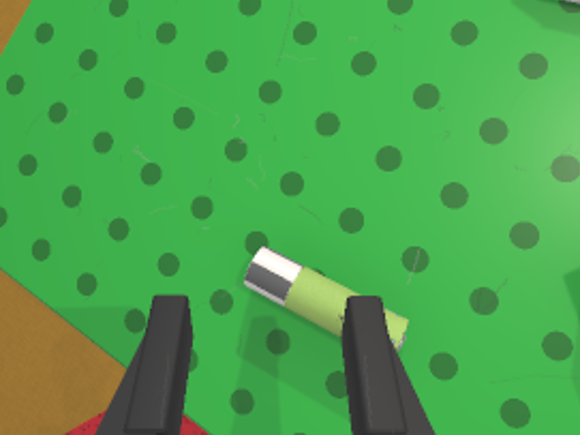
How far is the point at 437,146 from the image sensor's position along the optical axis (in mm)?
222

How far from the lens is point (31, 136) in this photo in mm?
265

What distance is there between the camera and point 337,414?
0.749ft

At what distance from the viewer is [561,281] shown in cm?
21.1

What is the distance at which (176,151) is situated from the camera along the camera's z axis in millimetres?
247

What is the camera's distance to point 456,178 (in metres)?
0.22

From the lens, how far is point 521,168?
214 mm
